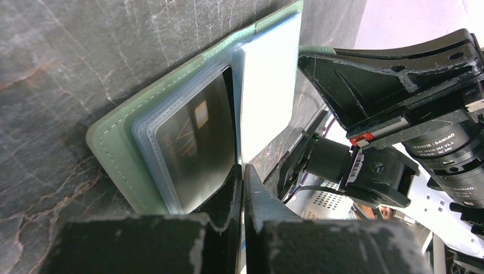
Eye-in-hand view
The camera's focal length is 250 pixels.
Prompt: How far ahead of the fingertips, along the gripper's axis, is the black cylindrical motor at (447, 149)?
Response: ~3.4 centimeters

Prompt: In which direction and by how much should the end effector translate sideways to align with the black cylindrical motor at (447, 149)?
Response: right 16.2 centimeters

